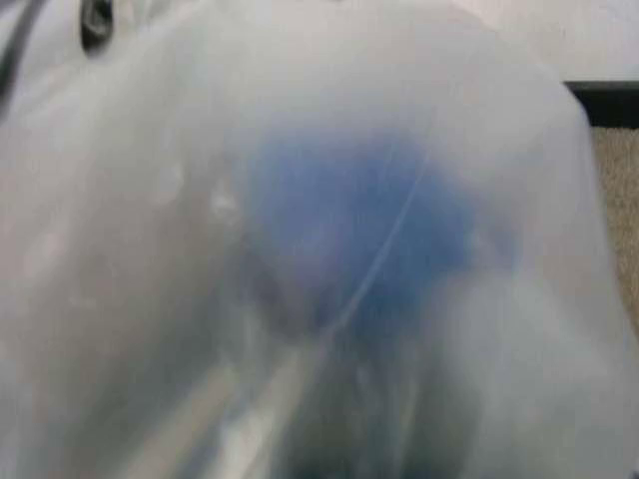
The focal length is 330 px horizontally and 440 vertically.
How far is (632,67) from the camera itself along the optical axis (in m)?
0.39

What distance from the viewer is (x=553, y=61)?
0.39 metres

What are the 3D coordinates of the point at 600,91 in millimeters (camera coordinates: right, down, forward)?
(363, -143, 407)

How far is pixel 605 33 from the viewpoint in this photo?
365mm

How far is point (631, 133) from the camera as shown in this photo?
429mm

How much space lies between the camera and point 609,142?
0.42 metres

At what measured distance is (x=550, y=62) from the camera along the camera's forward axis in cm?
39.1

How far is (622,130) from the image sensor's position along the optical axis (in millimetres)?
431

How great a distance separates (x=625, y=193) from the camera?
1.298ft

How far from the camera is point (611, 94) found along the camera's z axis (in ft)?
1.34
